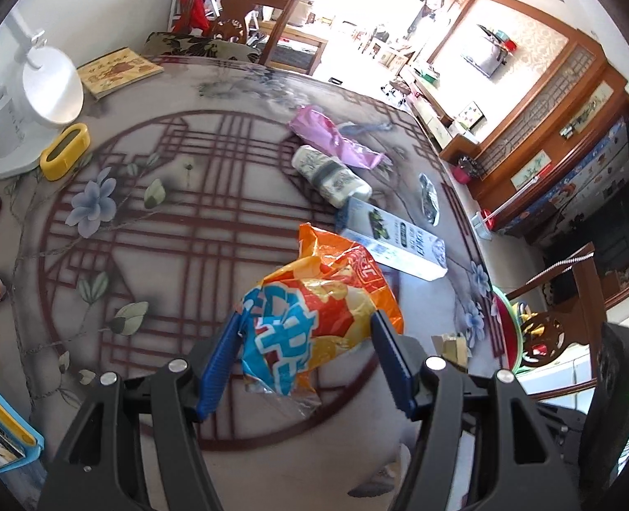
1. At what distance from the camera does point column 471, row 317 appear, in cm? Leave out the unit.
32.4
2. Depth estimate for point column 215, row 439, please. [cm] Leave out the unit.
15.6
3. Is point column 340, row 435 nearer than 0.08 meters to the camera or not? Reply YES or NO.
NO
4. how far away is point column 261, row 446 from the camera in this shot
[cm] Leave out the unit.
16.6
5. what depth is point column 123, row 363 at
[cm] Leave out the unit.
15.4
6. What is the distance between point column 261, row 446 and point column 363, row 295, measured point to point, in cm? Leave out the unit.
16.4
